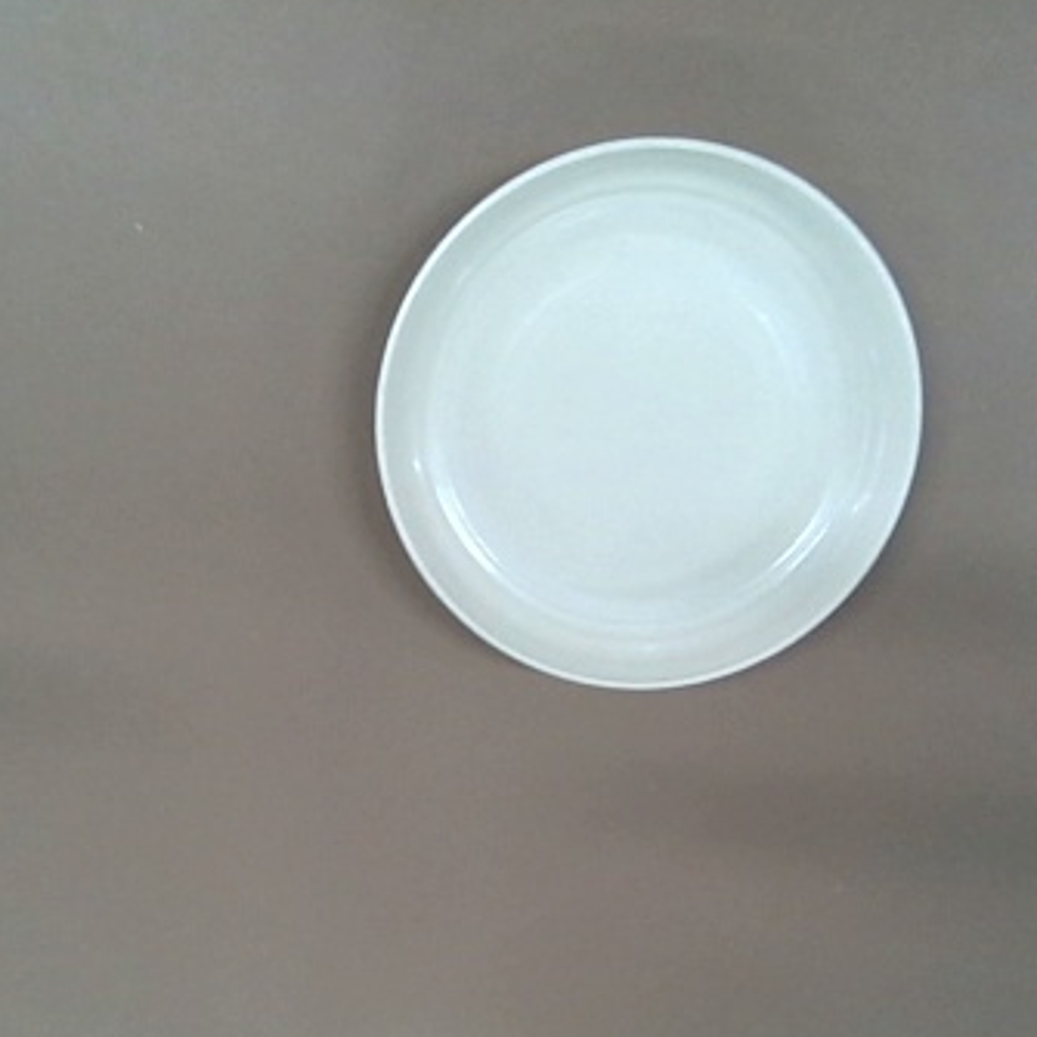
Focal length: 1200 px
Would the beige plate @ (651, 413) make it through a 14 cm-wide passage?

no

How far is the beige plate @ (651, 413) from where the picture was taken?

45.3 cm

